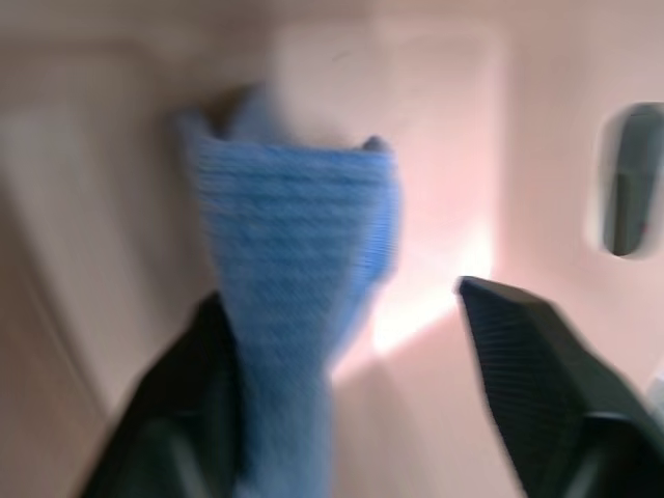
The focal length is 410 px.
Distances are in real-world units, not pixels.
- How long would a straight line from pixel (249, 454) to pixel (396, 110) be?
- 5.4 inches
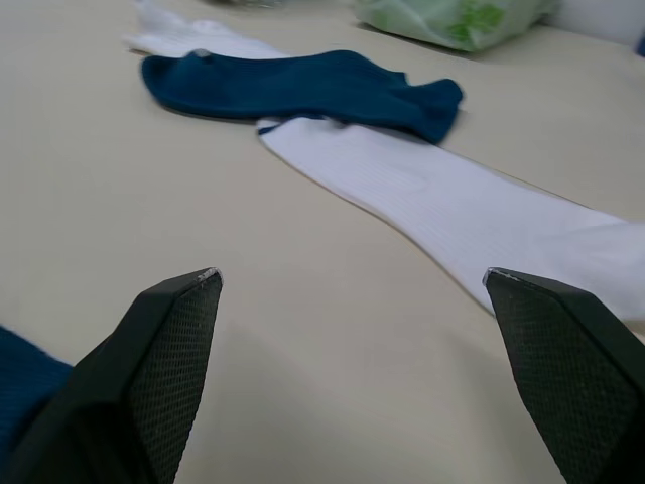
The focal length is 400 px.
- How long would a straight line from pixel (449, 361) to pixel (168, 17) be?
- 13.7 inches
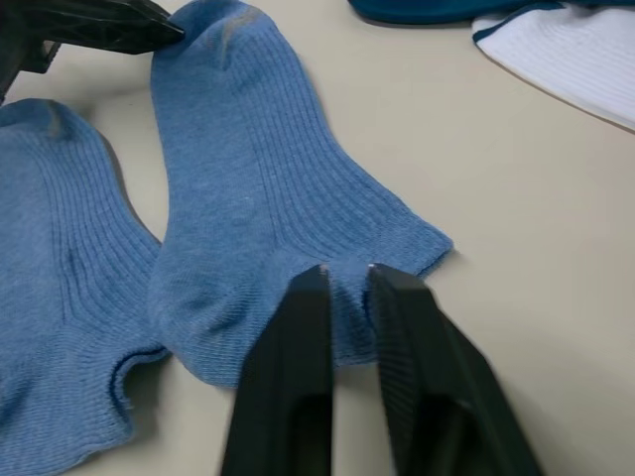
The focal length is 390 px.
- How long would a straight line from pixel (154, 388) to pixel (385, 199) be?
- 3.8 inches
